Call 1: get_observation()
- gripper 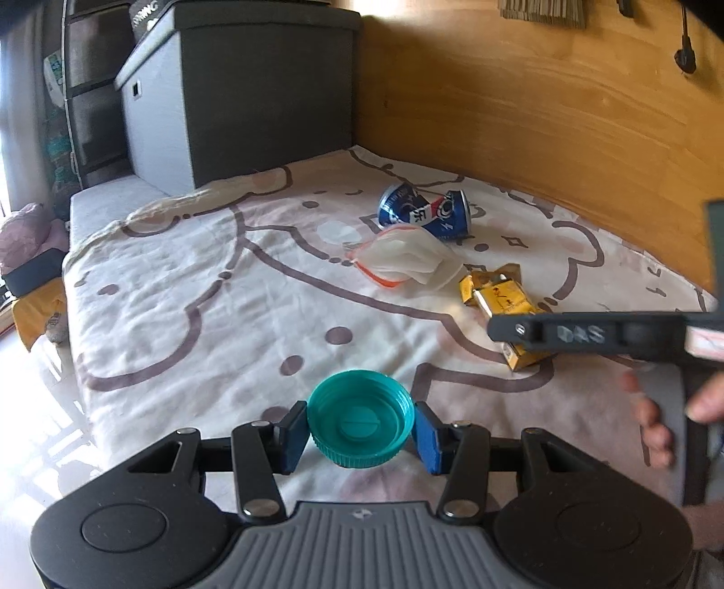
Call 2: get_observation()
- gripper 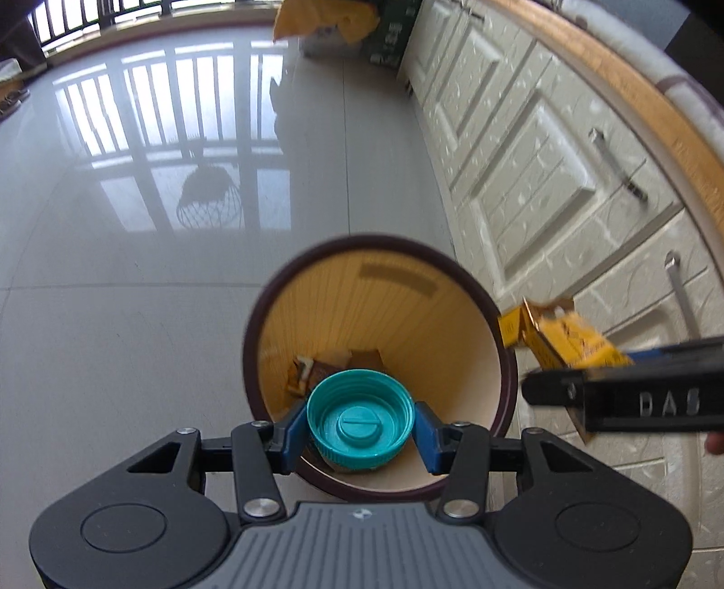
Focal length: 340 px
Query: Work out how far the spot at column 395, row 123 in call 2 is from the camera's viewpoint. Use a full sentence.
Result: The spot at column 395, row 123 in call 2 lies at roughly 84 cm from the camera.
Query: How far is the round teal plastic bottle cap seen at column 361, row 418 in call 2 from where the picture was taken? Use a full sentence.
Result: Measured from the camera, the round teal plastic bottle cap seen at column 361, row 418 in call 2 is 15 cm away.
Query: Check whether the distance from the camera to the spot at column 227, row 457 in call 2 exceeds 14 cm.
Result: no
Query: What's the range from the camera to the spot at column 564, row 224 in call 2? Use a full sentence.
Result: Measured from the camera, the spot at column 564, row 224 in call 2 is 34 cm away.
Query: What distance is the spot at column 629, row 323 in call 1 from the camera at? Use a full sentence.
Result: From where the picture was taken, the spot at column 629, row 323 in call 1 is about 12 cm away.
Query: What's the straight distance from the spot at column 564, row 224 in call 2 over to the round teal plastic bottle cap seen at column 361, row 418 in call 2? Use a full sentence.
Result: Taking depth into account, the spot at column 564, row 224 in call 2 and the round teal plastic bottle cap seen at column 361, row 418 in call 2 are 36 cm apart.
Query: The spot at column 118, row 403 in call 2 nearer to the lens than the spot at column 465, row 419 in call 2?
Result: no
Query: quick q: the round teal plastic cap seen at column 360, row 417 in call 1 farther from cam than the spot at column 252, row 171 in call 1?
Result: no
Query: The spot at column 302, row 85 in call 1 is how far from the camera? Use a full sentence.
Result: The picture puts the spot at column 302, row 85 in call 1 at a depth of 48 cm.
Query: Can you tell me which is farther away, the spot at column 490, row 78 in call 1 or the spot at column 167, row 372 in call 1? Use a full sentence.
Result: Ranking the spot at column 490, row 78 in call 1 and the spot at column 167, row 372 in call 1 by depth, the farther comes out as the spot at column 490, row 78 in call 1.
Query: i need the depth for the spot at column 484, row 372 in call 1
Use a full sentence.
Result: The spot at column 484, row 372 in call 1 sits 22 cm from the camera.
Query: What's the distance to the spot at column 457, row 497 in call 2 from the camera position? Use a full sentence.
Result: The distance between the lens and the spot at column 457, row 497 in call 2 is 6 cm.
